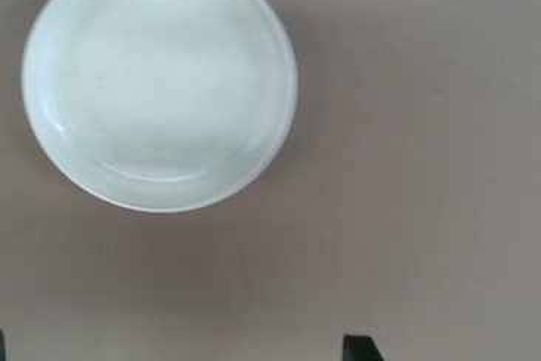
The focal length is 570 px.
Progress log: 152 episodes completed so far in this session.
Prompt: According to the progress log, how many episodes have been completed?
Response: 152 episodes

Prompt: Would the gripper still be short of the beige plate at (160, 83) after advancing 600 mm in the direction it points?
Response: no

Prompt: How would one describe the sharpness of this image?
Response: Somewhat soft and grainy

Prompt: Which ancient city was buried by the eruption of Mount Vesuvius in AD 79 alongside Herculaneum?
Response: Pompeii

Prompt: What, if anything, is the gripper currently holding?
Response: Nothing

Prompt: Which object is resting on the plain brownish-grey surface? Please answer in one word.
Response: Plate

Prompt: What translation, sideways and vertical only, points the jaws at the beige plate at (160, 83)?
Response: left: 29 mm, up: 69 mm

